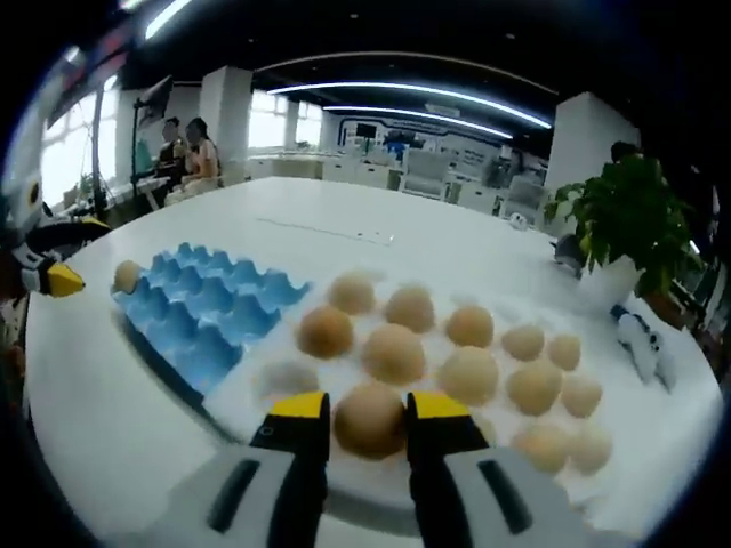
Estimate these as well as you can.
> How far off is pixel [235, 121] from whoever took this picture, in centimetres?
300.9
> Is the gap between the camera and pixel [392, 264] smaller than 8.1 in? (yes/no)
no
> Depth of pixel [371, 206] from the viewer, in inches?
25.6
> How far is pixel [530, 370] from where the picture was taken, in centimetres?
13.5
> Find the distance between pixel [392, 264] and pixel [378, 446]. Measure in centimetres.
27.6
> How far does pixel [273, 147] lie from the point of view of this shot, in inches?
187.6
